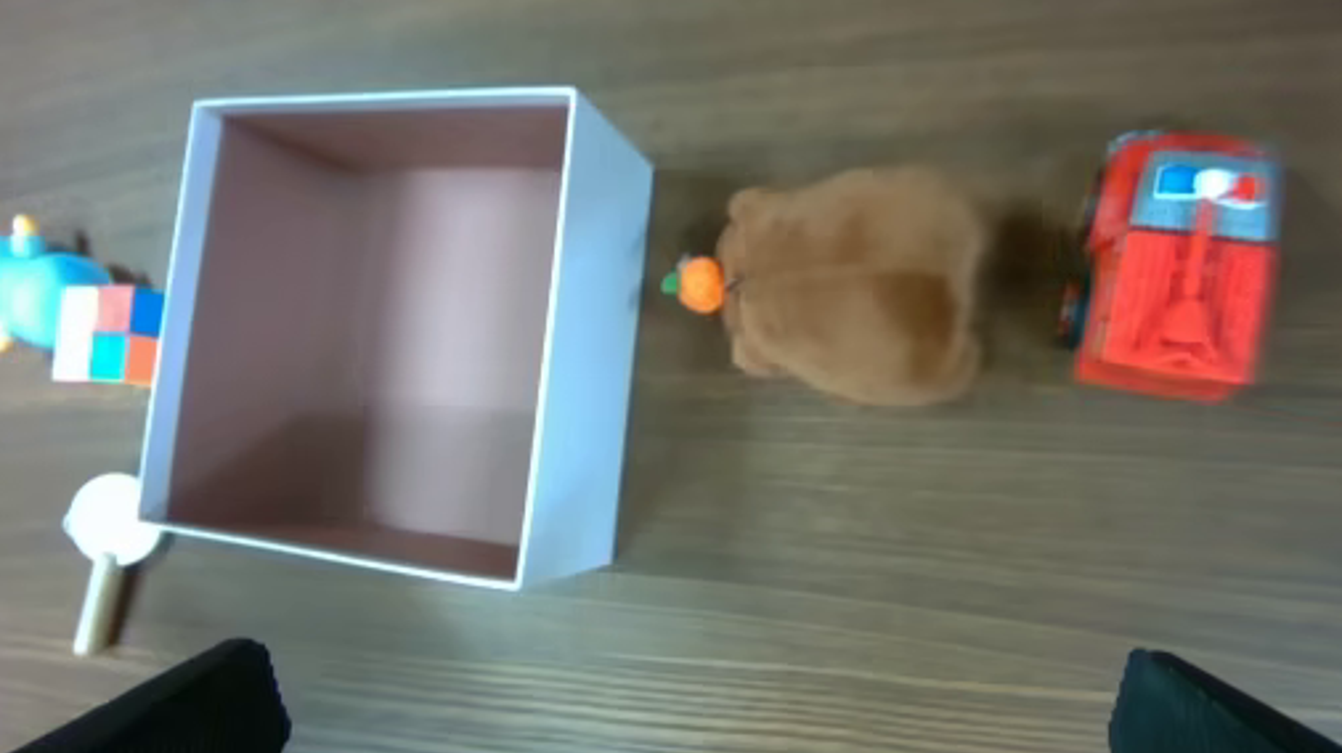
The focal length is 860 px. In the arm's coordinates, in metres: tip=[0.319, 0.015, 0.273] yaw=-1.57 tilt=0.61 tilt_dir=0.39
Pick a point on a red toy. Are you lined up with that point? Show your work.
Red toy: pixel (1170, 298)
Going straight down, the gripper lands at: (867, 536)
Offset right in the picture ≈ 0.107 m
Offset up in the picture ≈ 0.085 m
Picture right, in the arm's axes = (cos(yaw), sin(yaw)) = (cos(-1.57), sin(-1.57)) = (0.001, -1.000)
Picture up, in the arm's axes = (-sin(yaw), cos(yaw)) = (1.000, 0.001)
Move = offset right × picture right + offset up × picture up = 0.107 × (0.001, -1.000) + 0.085 × (1.000, 0.001) = (0.085, -0.107) m
Target = tip + move = (0.319, 0.015) + (0.085, -0.107) = (0.404, -0.092) m
Length of the move = √(0.085² + (-0.107)²) = 0.137 m
Lined up (within 0.02 m)? 0.137 ≥ 0.02, so no
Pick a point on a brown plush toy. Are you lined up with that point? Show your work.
Brown plush toy: pixel (842, 269)
Going straight down, the gripper lands at: (867, 536)
Offset right in the picture ≈ -0.002 m
Offset up in the picture ≈ 0.099 m
Picture right, in the arm's axes = (cos(yaw), sin(yaw)) = (cos(-1.57), sin(-1.57)) = (0.001, -1.000)
Picture up, in the arm's axes = (-sin(yaw), cos(yaw)) = (1.000, 0.001)
Move = offset right × picture right + offset up × picture up = -0.002 × (0.001, -1.000) + 0.099 × (1.000, 0.001) = (0.099, 0.002) m
Target = tip + move = (0.319, 0.015) + (0.099, 0.002) = (0.418, 0.017) m
Length of the move = √(0.099² + 0.002²) = 0.099 m
Lined up (within 0.02 m)? 0.099 ≥ 0.02, so no
